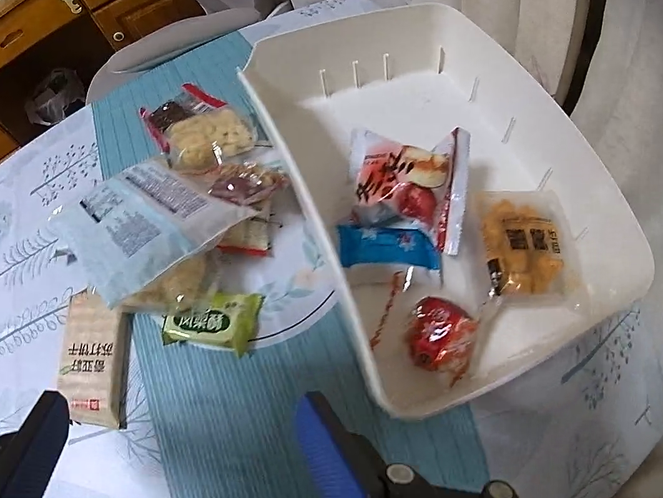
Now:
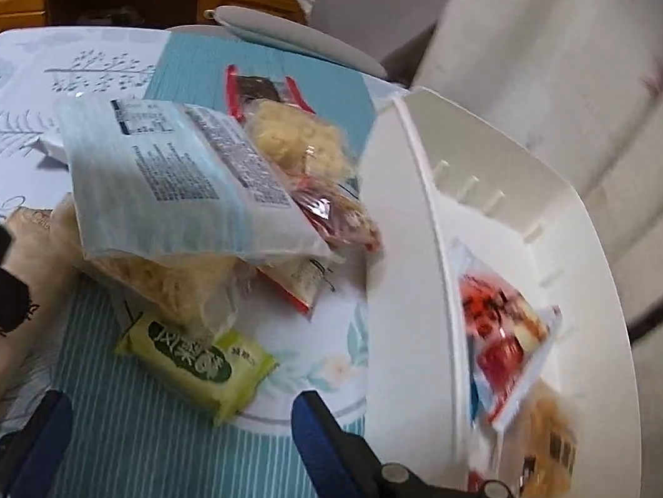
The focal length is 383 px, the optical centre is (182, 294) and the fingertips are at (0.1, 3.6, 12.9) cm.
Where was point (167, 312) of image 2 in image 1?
[175, 306]
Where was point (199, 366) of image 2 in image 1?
[210, 326]
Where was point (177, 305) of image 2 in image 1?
[175, 301]
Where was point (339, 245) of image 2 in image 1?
[258, 202]
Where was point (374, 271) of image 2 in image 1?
[299, 197]
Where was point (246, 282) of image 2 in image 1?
[220, 257]
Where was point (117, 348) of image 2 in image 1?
[165, 341]
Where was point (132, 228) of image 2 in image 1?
[122, 281]
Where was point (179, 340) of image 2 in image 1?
[192, 317]
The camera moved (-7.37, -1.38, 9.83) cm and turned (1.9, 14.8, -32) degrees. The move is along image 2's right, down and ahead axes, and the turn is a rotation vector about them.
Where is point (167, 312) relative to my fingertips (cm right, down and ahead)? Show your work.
Same point in image 1: (175, 306)
Lens distortion: small
Without the rotation = (175, 306) rotated by (-1.9, -14.8, 32) degrees = (69, 285)
Shift in x = 69 - 167 = -98 px
Pixels from centre = 69 - 182 = -113 px
Depth = (focal length · move right - pixels from centre · move ahead) / shift = (383 · (-7.37) - (-113) · 9.83) / (-98) = (-2822.71 - (-1110.79)) / (-98) = -1711.92 / (-98) = 17.5 cm
Right of the camera = (x - centre x) · depth / focal length = (167 - 182) · 17.5 / 383 = -0.7 cm
Down from the camera = (y - centre y) · depth / focal length = (312 - 294) · 17.5 / 383 = 0.8 cm
Offset = (right, down, depth) - fingertips = (-0.7, 0.8, 17.5) - (0.1, 3.6, 12.9) = (-0.8, -2.8, 4.6) cm
If I closed now, would that point be between the fingertips? no
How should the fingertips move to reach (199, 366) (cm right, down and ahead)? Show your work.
Same point in image 1: (210, 326)
Lens distortion: small
Without the rotation = (210, 326) rotated by (-1.9, -14.8, 32) degrees = (90, 322)
Shift in x = 90 - 199 = -109 px
Pixels from centre = 90 - 182 = -92 px
Depth = (focal length · move right - pixels from centre · move ahead) / shift = (383 · (-7.37) - (-92) · 9.83) / (-109) = (-2822.71 - (-904.36)) / (-109) = -1918.35 / (-109) = 17.6 cm
Right of the camera = (x - centre x) · depth / focal length = (199 - 182) · 17.6 / 383 = 0.8 cm
Down from the camera = (y - centre y) · depth / focal length = (366 - 294) · 17.6 / 383 = 3.3 cm
Offset = (right, down, depth) - fingertips = (0.8, 3.3, 17.6) - (0.1, 3.6, 12.9) = (0.7, -0.3, 4.7) cm
If I closed now, would that point be between the fingertips? no
